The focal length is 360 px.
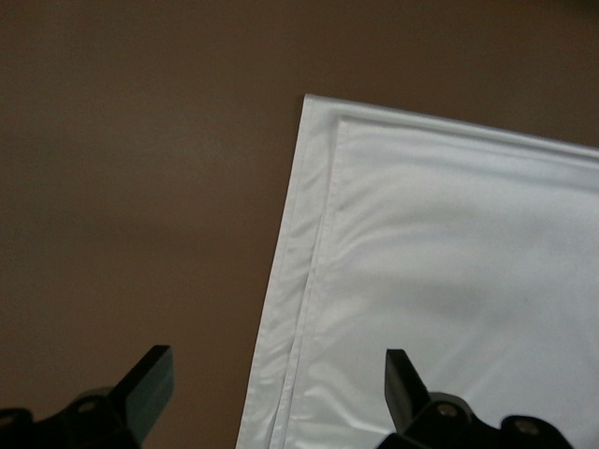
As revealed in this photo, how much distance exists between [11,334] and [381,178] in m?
0.48

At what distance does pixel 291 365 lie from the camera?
1.392 feet

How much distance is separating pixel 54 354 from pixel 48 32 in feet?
1.22

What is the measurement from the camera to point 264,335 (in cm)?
42.2

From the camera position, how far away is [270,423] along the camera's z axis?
1.431 feet

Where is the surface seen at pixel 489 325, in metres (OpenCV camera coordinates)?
(0.213, 0.110, 0.410)

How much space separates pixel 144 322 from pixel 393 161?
341 millimetres

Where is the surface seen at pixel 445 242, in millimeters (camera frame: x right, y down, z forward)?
(157, 16, 399)

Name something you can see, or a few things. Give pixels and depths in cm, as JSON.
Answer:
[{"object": "cloth", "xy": [449, 281], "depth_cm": 40.5}]

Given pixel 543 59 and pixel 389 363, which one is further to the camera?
pixel 543 59

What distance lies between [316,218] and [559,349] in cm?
31.4

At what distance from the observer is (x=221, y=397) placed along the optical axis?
0.44 meters

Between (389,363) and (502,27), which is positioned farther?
(502,27)

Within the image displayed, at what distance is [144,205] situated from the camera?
41.1 centimetres

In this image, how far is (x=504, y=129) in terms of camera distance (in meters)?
0.38

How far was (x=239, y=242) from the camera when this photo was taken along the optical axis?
1.349 feet

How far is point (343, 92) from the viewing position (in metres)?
0.39

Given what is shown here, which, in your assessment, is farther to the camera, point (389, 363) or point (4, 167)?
point (4, 167)
